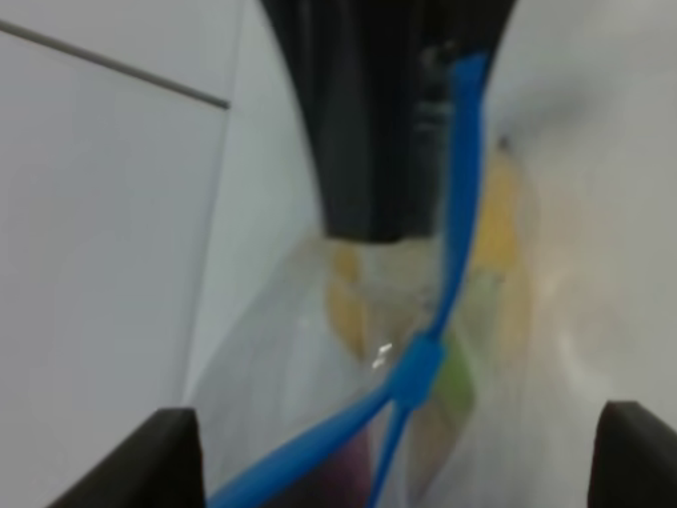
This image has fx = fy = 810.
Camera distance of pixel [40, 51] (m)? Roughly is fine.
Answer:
Approximately 0.51 metres.
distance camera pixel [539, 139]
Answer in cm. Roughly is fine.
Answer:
Approximately 34 centimetres.
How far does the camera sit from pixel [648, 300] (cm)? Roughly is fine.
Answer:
Approximately 29 centimetres.
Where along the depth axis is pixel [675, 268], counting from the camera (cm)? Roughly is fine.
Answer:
Approximately 28 centimetres.
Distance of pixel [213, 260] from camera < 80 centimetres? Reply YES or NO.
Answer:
YES.
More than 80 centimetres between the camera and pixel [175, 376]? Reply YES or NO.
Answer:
NO.
